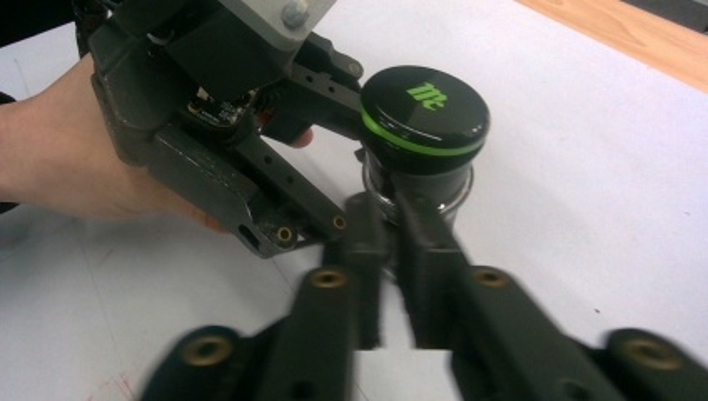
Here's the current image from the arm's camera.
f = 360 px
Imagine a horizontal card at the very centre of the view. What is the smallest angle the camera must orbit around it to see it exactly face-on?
32°

